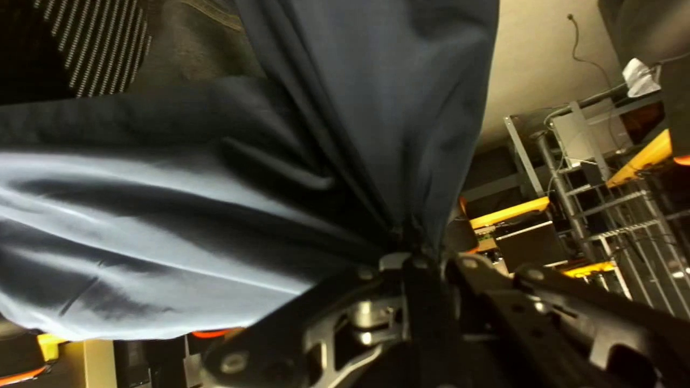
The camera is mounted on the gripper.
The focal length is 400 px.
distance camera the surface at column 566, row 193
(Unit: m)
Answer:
3.404 m
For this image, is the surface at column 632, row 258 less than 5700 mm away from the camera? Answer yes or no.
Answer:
yes
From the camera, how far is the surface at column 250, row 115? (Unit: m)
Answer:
0.176 m
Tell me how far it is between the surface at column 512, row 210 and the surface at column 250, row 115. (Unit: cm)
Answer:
372.6 cm
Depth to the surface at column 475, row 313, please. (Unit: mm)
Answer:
107 mm
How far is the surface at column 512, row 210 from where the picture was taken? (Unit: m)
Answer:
3.566 m
